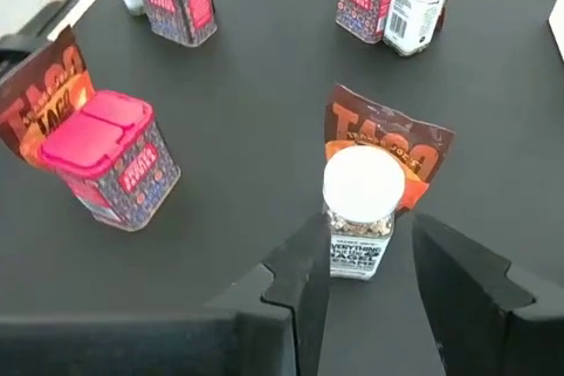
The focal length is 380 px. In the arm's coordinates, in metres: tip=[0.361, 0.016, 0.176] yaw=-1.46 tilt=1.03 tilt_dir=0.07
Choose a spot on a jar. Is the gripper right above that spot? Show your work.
Jar: pixel (363, 175)
Spot straight below the gripper: (334, 363)
Offset right in the picture ≈ 0.009 m
Offset up in the picture ≈ 0.073 m
Picture right, in the arm's axes = (cos(yaw), sin(yaw)) = (cos(-1.46), sin(-1.46)) = (0.111, -0.994)
Picture up, in the arm's axes = (-sin(yaw), cos(yaw)) = (0.994, 0.111)
Move = offset right * picture right + offset up * picture up = 0.009 * (0.111, -0.994) + 0.073 * (0.994, 0.111) = (0.074, -0.001) m
New position = tip + move = (0.361, 0.016) + (0.074, -0.001) = (0.435, 0.015) m
Length of the move = sqrt(0.074^2 + (-0.001)^2) = 0.074 m
Lined up (within 0.02 m)? 0.074 >= 0.02, so no
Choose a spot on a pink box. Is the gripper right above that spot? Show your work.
Pink box: pixel (105, 152)
Spot straight below the gripper: (334, 363)
Offset right in the picture ≈ -0.149 m
Offset up in the picture ≈ 0.099 m
Picture right, in the arm's axes = (cos(yaw), sin(yaw)) = (cos(-1.46), sin(-1.46)) = (0.111, -0.994)
Picture up, in the arm's axes = (-sin(yaw), cos(yaw)) = (0.994, 0.111)
Move = offset right * picture right + offset up * picture up = -0.149 * (0.111, -0.994) + 0.099 * (0.994, 0.111) = (0.082, 0.159) m
New position = tip + move = (0.361, 0.016) + (0.082, 0.159) = (0.443, 0.175) m
Length of the move = sqrt(0.082^2 + 0.159^2) = 0.179 m
Lined up (within 0.02 m)? 0.179 >= 0.02, so no
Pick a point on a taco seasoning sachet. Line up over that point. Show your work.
Taco seasoning sachet: pixel (363, 123)
Spot straight below the gripper: (334, 363)
Offset right in the picture ≈ 0.010 m
Offset up in the picture ≈ 0.111 m
Picture right, in the arm's axes = (cos(yaw), sin(yaw)) = (cos(-1.46), sin(-1.46)) = (0.111, -0.994)
Picture up, in the arm's axes = (-sin(yaw), cos(yaw)) = (0.994, 0.111)
Move = offset right * picture right + offset up * picture up = 0.010 * (0.111, -0.994) + 0.111 * (0.994, 0.111) = (0.111, 0.002) m
New position = tip + move = (0.361, 0.016) + (0.111, 0.002) = (0.472, 0.018) m
Length of the move = sqrt(0.111^2 + 0.002^2) = 0.111 m
Lined up already (within 0.02 m)? 0.111 >= 0.02, so no
